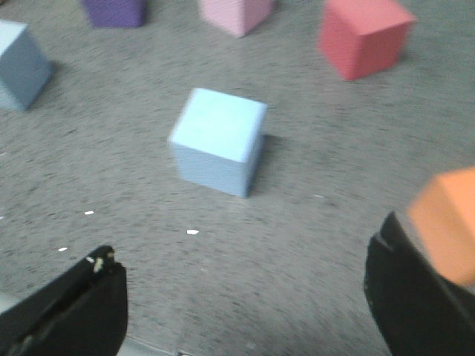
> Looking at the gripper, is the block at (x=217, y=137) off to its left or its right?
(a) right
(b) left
b
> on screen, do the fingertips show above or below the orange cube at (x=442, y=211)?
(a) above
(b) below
b
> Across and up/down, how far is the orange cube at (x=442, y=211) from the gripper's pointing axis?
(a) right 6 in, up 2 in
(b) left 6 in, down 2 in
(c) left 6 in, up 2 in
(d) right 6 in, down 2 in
d
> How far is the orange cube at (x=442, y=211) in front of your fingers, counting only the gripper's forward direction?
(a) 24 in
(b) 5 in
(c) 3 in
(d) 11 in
b
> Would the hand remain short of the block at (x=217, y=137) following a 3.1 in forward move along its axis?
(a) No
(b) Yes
b
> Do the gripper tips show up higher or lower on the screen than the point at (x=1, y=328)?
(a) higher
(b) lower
a
